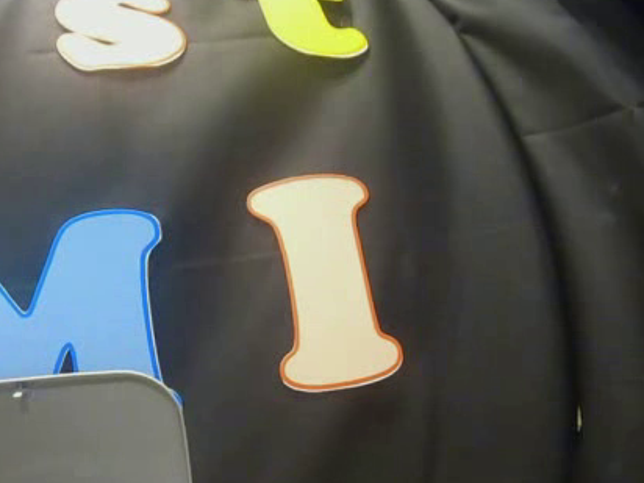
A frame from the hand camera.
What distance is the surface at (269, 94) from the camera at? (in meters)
0.788 m
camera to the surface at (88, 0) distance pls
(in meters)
0.736 m
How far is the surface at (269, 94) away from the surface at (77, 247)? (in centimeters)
41.1 cm
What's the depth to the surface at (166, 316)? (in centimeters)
63.3 cm
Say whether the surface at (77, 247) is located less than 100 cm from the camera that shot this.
yes
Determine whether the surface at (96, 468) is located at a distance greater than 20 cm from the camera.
yes
